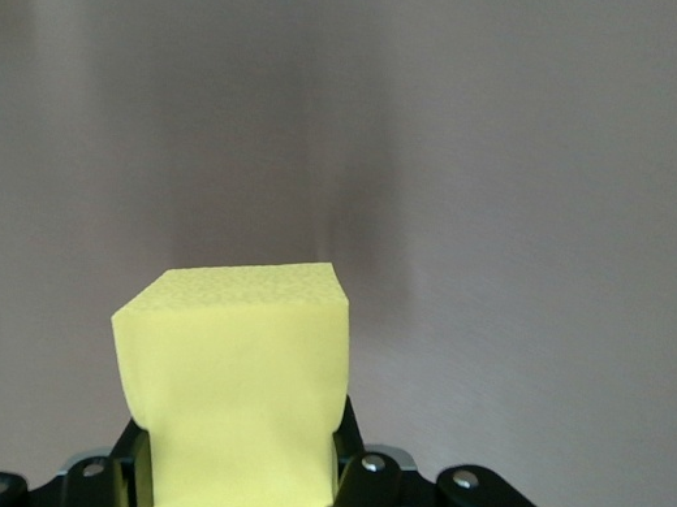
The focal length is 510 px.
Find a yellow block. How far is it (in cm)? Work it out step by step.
Position in the image: (233, 351)
Endpoints: (127, 405), (343, 396)
Apparent span = √((343 − 127)² + (405 − 396)²) = 216 px
Actual span ≈ 5.5 cm
Distance = focal length × actual span / apparent span = 510 × 5.5 / 216 = 13.0 cm
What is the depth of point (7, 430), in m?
0.251
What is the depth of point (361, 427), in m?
0.225
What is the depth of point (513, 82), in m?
0.209
